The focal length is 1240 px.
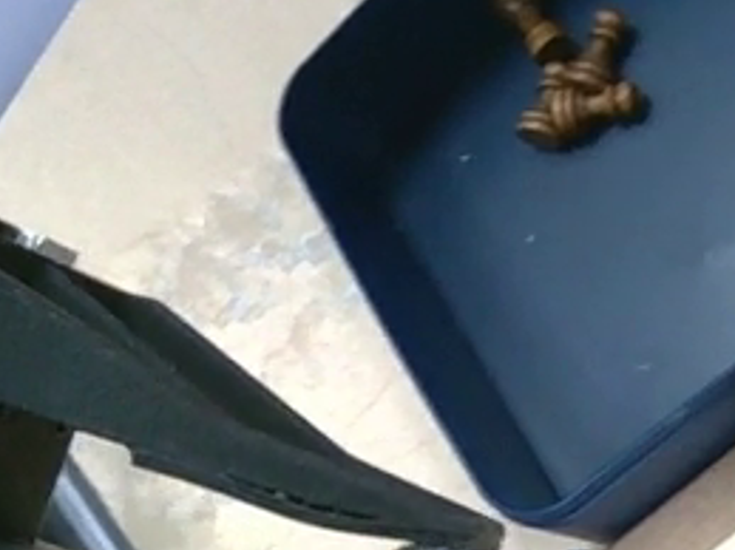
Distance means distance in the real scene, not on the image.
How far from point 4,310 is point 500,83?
0.31 m

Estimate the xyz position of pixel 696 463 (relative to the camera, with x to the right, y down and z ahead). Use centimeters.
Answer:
(9.0, 5.1, 32.5)

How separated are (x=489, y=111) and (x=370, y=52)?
0.153 feet

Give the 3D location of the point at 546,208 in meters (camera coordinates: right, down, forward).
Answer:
(0.061, -0.022, 0.415)

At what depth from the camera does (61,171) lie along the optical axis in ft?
1.91

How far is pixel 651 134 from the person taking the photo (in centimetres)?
39.8

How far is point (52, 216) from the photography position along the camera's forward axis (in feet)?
1.89

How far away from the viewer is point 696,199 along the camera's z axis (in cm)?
38.1

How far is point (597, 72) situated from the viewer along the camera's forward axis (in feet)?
1.32

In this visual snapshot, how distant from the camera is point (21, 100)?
0.61 meters

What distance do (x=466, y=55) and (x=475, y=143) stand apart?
0.101ft

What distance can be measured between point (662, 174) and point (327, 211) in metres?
0.11

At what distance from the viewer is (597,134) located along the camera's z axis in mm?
411

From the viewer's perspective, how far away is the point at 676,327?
37.2 centimetres

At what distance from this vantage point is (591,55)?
406 mm

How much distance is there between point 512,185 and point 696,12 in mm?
82

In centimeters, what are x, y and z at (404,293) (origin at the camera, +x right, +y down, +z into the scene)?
(1.3, 0.7, 40.6)
